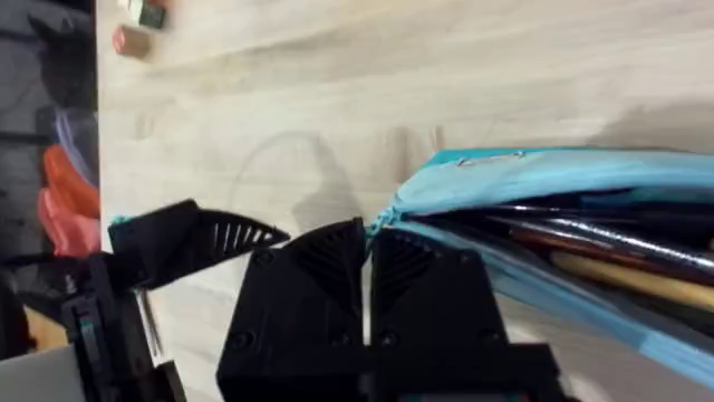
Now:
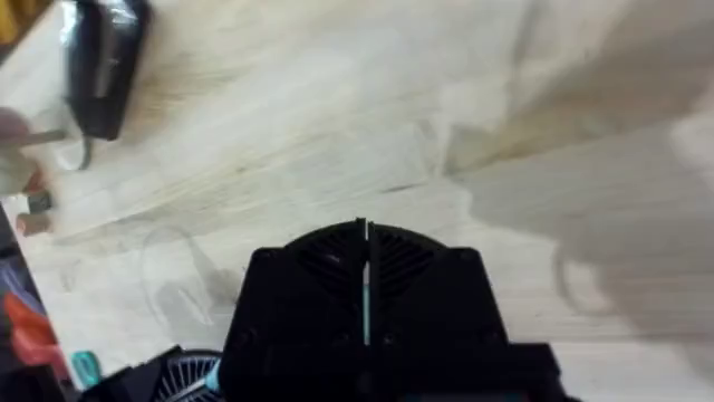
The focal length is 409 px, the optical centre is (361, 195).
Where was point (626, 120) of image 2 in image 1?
out of view
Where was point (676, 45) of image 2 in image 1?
out of view
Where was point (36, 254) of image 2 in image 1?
[115, 87]
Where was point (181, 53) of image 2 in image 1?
out of view
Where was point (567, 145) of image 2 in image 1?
out of view
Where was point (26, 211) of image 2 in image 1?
[132, 22]
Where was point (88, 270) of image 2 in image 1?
[179, 114]
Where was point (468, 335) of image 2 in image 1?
on the gripper
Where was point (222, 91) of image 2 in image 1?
out of view
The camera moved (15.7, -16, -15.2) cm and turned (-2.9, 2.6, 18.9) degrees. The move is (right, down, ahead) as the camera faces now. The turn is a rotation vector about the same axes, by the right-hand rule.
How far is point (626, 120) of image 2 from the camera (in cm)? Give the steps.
Same point in image 1: out of view, so can't triangulate
Depth ≈ 25.1 cm
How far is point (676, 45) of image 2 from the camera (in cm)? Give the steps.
Same point in image 1: out of view, so can't triangulate
Depth ≈ 23.0 cm
